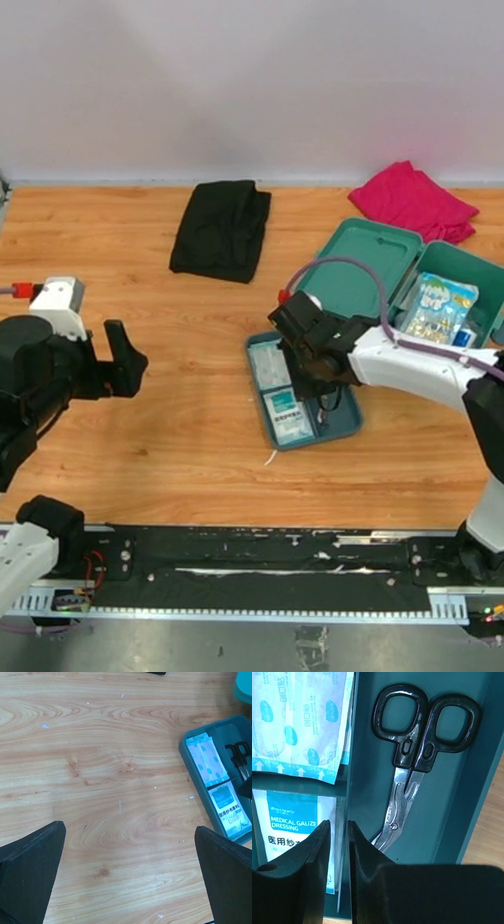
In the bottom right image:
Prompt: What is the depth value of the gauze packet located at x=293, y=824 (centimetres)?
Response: 15.5cm.

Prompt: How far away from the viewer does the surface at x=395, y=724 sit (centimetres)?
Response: It's about 14.1cm away.

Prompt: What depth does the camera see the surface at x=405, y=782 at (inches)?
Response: It's roughly 6.1in from the lens.

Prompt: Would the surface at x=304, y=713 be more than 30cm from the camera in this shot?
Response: no

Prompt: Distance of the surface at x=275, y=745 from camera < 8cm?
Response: no

